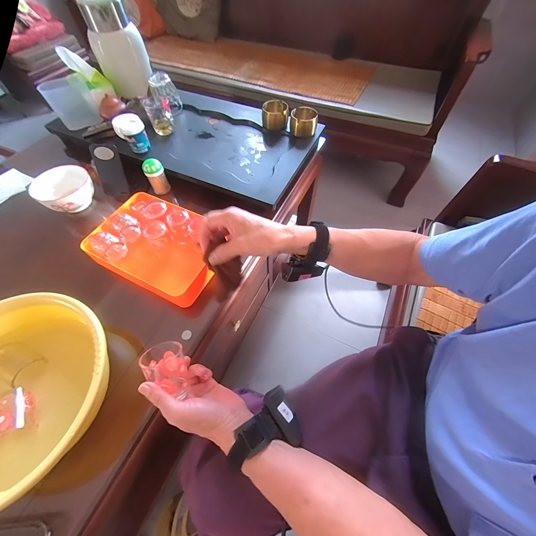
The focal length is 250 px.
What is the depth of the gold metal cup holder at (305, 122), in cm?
72.3
